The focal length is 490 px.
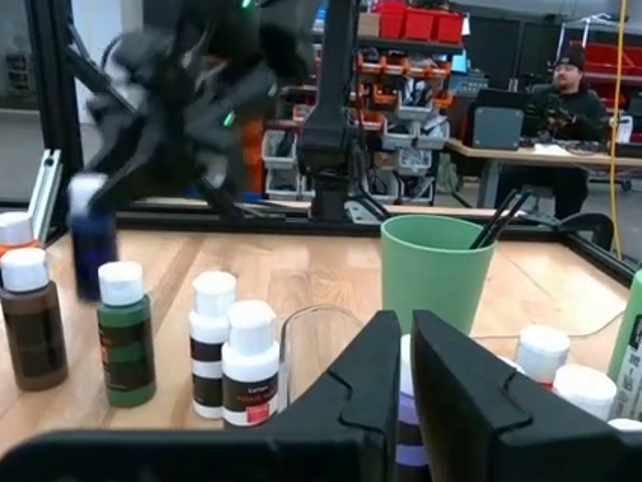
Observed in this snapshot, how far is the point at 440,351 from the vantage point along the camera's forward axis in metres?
0.08

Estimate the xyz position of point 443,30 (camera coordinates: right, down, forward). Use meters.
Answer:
(0.525, -0.896, 2.072)

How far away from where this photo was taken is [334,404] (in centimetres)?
6.4

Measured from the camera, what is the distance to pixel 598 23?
3.93 m

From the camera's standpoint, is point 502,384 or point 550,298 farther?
point 550,298

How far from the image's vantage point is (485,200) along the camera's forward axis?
8.058 ft

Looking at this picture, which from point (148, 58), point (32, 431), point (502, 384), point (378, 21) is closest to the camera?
point (502, 384)

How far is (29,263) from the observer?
34.1cm

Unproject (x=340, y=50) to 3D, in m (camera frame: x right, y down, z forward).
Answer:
(0.026, -0.243, 0.631)

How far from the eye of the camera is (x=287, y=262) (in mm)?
612

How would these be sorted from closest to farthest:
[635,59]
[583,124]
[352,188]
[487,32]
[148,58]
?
[148,58], [352,188], [583,124], [635,59], [487,32]

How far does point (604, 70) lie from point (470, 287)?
3.80 m

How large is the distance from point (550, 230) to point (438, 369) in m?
0.73

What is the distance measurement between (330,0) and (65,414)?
0.54m

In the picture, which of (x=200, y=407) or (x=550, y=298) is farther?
(x=550, y=298)

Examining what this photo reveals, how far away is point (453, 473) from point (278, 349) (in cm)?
22.6

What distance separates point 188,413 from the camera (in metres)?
0.35

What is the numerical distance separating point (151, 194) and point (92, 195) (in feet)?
0.14

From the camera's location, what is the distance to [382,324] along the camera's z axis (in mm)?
94

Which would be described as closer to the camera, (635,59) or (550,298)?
(550,298)

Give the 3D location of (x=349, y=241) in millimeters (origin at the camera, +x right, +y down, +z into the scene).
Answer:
(42, 0, 692)

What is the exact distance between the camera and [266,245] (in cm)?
66.0

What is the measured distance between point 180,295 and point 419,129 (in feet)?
6.02
